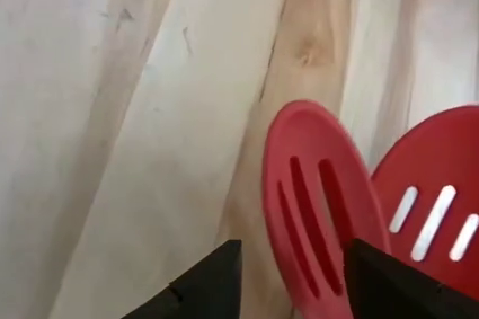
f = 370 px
Which side of the oval slotted spatula near (x=310, y=221) is the midpoint between the oval slotted spatula near (x=310, y=221) and the round slotted spoon near (x=461, y=210), left or right?
1) left 2) right

2) right

Which direction in the camera image, left or right, would you advise sending the gripper so it ends up farther from the round slotted spoon near (x=461, y=210)?
1) left 2) right

1) left

